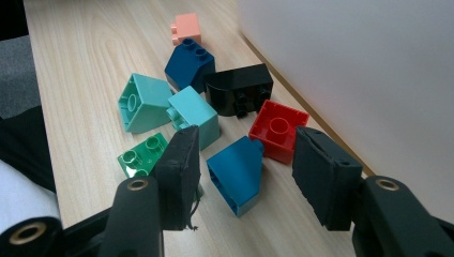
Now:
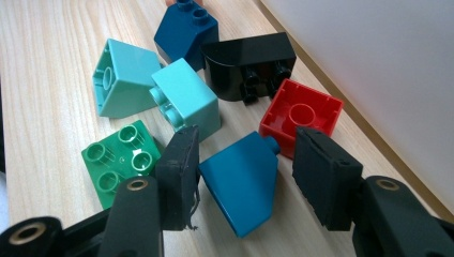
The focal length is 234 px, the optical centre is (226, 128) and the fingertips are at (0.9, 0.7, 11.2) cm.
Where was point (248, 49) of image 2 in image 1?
[238, 77]
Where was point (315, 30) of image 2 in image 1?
[286, 61]
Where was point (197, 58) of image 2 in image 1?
[200, 85]
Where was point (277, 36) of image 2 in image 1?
[259, 67]
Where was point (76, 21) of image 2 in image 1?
[99, 58]
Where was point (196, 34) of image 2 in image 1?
[198, 67]
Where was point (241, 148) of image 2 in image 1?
[236, 148]
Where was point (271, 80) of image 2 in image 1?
[256, 99]
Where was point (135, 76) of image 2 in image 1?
[155, 100]
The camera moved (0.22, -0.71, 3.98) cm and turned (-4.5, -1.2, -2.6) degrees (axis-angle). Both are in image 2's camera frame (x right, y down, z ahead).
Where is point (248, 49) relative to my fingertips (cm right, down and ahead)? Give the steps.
In image 1: (238, 77)
Lens distortion: small
Corrected for the turn = (238, 77) rotated by (4.5, 1.2, 2.6) degrees = (246, 58)
Shift in y = 58 - 49 = 9 px, too small to triangulate
Depth ≈ 12.1 cm
Right of the camera = (x - centre x) * depth / focal length = (248 - 226) * 12.1 / 234 = 1.1 cm
Down from the camera = (y - centre y) * depth / focal length = (49 - 128) * 12.1 / 234 = -4.1 cm
Offset = (right, down, depth) - fingertips = (1.1, -4.1, 12.1) - (0.9, 0.7, 11.2) = (0.2, -4.8, 0.9) cm
Would closing now pinch that exact spot? no
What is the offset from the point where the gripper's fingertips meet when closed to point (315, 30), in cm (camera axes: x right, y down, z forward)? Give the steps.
In image 1: (286, 61)
Lens distortion: small
Corrected for the turn = (286, 61) rotated by (4.5, 1.2, 2.6) degrees = (296, 43)
Shift in x = 296 - 315 = -19 px
Pixels from centre = 296 - 226 = 70 px
Depth = (focal length * move right - pixels from centre * move ahead) / shift = (234 * 0.22 - 70 * 3.98) / (-19) = (51.48 - 278.6) / (-19) = -227.12 / (-19) = 12.0 cm
Right of the camera = (x - centre x) * depth / focal length = (315 - 226) * 12.0 / 234 = 4.6 cm
Down from the camera = (y - centre y) * depth / focal length = (30 - 128) * 12.0 / 234 = -5.0 cm
Offset = (right, down, depth) - fingertips = (4.6, -5.0, 12.0) - (0.9, 0.7, 11.2) = (3.7, -5.7, 0.8) cm
Would closing now pinch that exact spot? no
